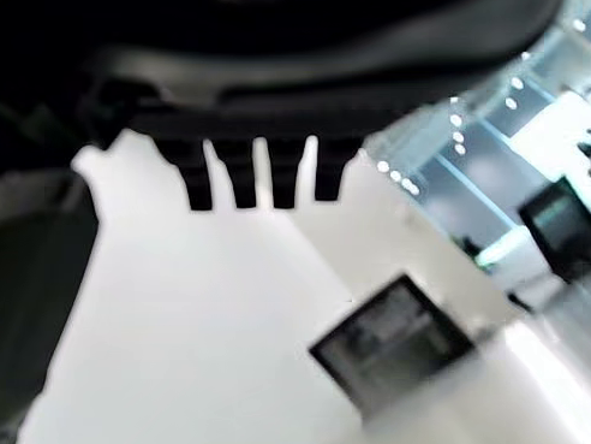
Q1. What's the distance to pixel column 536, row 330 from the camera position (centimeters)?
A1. Roughly 50.4 cm from the viewpoint.

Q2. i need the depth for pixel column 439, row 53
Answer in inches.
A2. I'd estimate 2.2 in.

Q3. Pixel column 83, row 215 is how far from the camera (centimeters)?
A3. That's 6.0 cm.

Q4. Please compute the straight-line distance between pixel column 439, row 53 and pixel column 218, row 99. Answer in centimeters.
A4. They're about 3.5 cm apart.

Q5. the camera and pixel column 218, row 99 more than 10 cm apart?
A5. No

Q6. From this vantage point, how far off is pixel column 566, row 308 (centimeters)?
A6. Somewhere near 49.3 cm.

